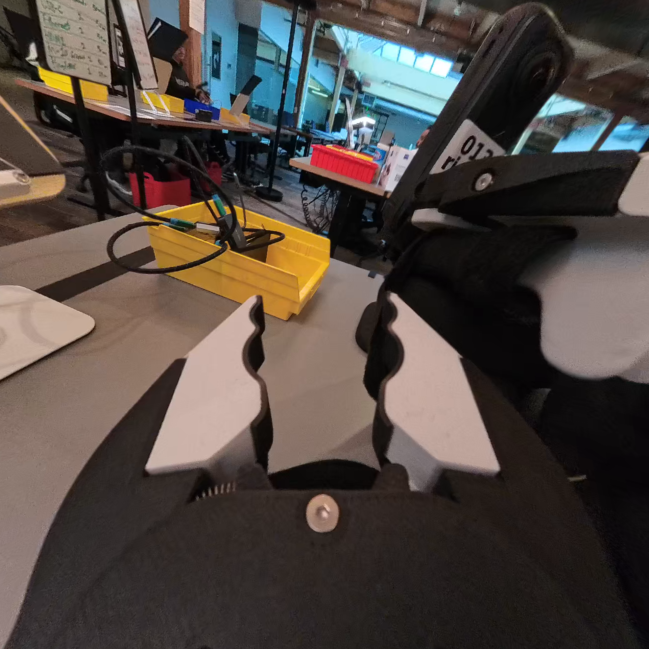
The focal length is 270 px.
The spot at 456,25 or the spot at 615,205: which one is farther away from the camera? Answer: the spot at 456,25
distance camera the spot at 47,86 Answer: 1761mm
How far is the spot at 512,194 from where the picture was taken? Answer: 92mm
Of the spot at 284,226 and the spot at 43,350, which one is farther from the camera? Answer: the spot at 284,226
How much is the distance from the spot at 615,205 to the spot at 284,226? Answer: 589mm
How far into the scene is the spot at 366,150, counting from the camera? Answer: 3898mm
I need the actual distance from the spot at 47,86 to the spot at 43,350, not the on-screen one. Answer: 2580mm
From the spot at 456,25, how far is the spot at 366,150? Answer: 3524mm
